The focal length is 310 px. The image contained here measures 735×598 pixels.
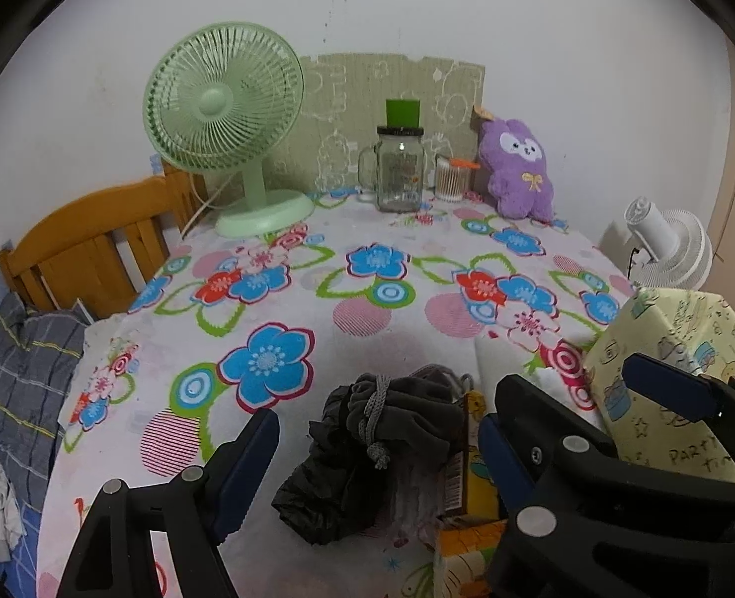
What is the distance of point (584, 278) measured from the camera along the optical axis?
33.5 centimetres

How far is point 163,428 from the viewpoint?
18.2 centimetres

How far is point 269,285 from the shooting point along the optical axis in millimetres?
326

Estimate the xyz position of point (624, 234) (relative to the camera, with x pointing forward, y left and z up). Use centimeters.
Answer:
(66.3, -76.6, 22.0)

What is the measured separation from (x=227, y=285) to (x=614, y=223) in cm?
94.6

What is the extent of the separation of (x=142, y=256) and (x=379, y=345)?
65.3cm

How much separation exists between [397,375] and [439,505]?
0.360 ft

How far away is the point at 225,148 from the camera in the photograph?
32.3cm

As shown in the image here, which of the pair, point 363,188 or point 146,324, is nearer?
point 146,324

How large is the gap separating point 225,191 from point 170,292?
32.0 cm

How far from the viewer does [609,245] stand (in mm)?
689

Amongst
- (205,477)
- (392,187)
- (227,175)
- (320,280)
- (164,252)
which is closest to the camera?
(205,477)

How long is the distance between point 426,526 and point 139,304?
0.388 meters

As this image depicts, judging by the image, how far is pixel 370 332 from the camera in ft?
0.860

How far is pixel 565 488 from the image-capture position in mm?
46

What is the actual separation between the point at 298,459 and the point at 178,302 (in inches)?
9.64

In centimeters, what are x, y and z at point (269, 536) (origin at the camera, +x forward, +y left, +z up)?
(12.9, 5.8, -13.3)

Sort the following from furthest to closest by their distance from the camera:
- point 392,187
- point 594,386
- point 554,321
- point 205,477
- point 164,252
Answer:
point 164,252 → point 392,187 → point 554,321 → point 594,386 → point 205,477

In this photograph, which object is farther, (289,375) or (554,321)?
(554,321)

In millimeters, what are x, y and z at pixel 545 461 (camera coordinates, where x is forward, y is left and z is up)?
(61, -46, -41)

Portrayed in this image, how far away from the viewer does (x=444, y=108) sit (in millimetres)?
497

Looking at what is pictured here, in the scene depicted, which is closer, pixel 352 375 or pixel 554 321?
pixel 352 375

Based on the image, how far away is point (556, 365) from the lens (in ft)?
0.731
